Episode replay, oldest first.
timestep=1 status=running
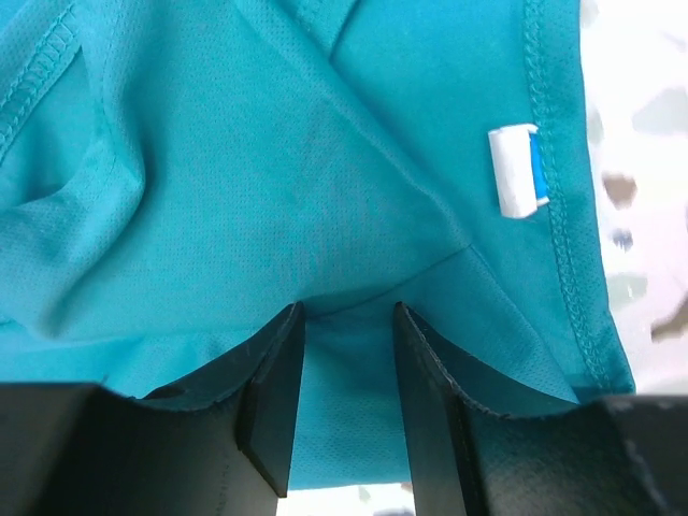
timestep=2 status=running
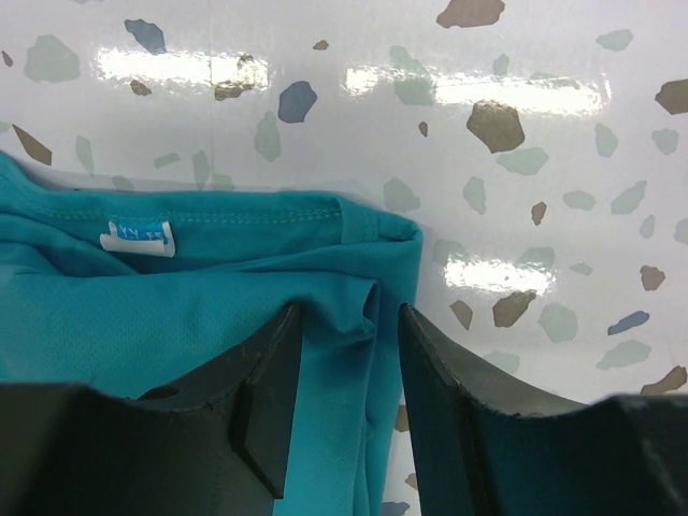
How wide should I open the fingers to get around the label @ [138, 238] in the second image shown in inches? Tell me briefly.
Best guess: 0.5 inches.
